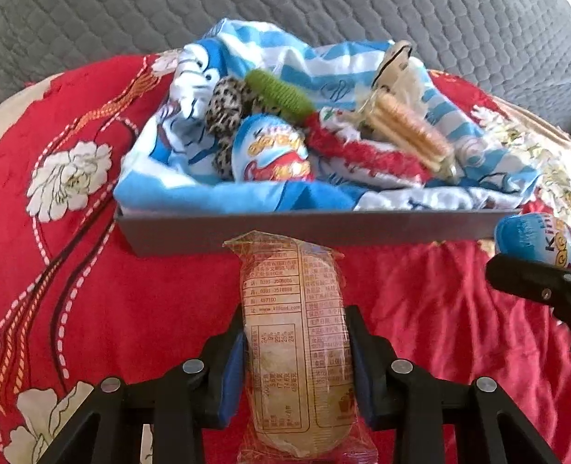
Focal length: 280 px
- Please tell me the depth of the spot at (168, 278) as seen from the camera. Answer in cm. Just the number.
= 16.3
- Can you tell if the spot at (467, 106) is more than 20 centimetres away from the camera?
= yes
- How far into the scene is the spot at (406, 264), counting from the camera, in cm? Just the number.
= 18.1
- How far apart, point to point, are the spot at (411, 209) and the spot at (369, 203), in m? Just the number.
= 0.027
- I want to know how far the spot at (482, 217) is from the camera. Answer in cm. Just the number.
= 17.6
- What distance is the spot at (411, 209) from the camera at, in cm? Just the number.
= 16.5
